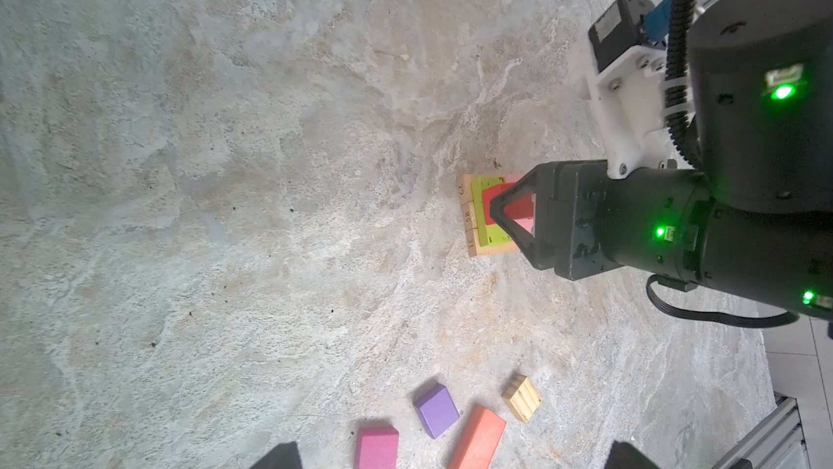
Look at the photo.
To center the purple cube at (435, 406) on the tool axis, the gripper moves 0.5 inches left and 5.3 inches down.
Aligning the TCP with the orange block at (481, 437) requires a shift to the right.
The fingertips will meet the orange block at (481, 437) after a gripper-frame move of 1.1 inches right, 6.7 inches down and 5.6 inches forward.
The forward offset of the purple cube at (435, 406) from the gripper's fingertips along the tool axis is 5.6 inches.
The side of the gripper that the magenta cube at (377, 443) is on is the left.
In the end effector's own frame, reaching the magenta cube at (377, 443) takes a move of 2.2 inches left, 5.4 inches down and 4.4 inches forward.
